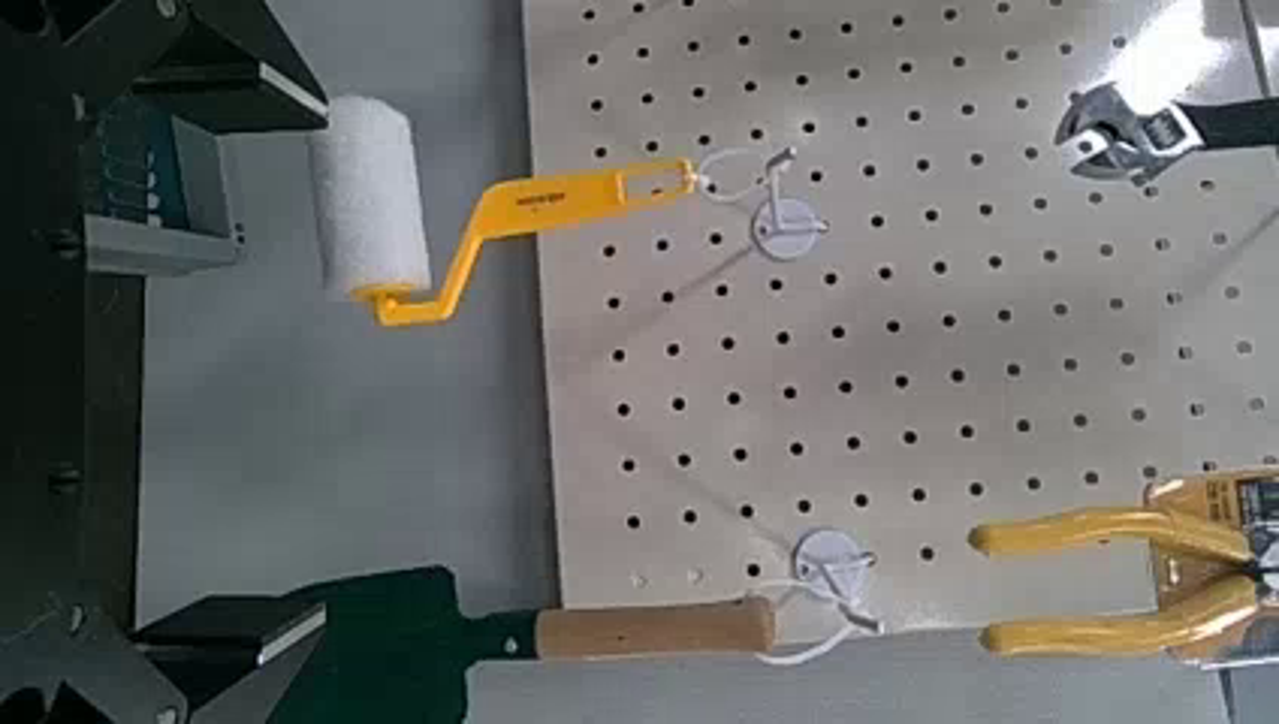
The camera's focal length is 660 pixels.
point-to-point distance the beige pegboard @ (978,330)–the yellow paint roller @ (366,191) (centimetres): 29.9
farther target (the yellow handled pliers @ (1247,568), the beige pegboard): beige pegboard
